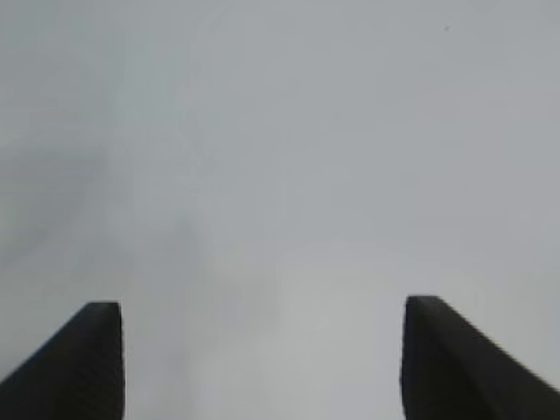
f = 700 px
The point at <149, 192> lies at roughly 39.6 cm from the camera.
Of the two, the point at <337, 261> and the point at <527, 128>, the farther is the point at <527, 128>.
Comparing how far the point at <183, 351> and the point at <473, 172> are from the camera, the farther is the point at <473, 172>.
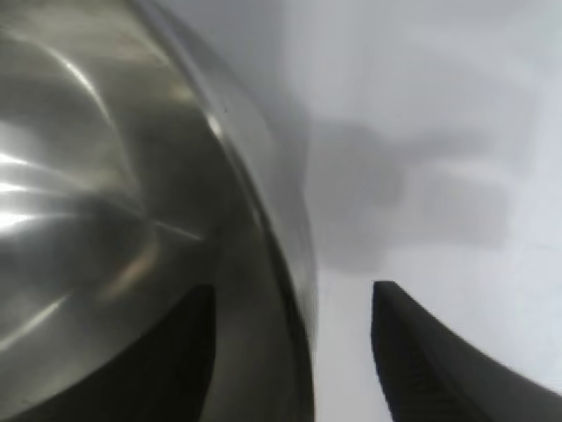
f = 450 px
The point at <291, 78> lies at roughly 15.7 cm from the camera.
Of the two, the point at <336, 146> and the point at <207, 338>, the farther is the point at <336, 146>.
